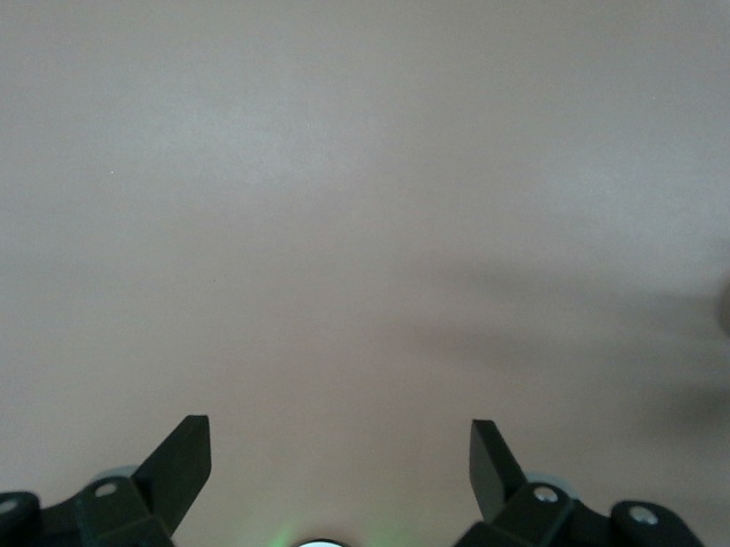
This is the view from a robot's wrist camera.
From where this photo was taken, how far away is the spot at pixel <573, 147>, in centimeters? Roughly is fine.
Approx. 59 centimeters.

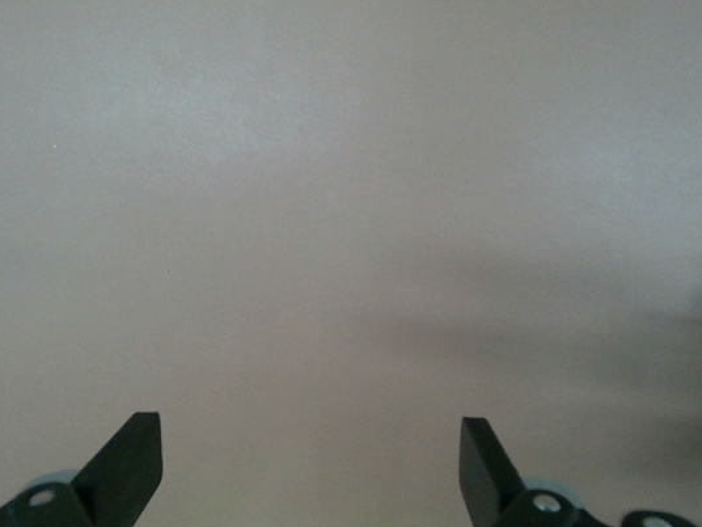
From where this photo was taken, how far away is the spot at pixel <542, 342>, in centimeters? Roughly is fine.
Approx. 65 centimeters.

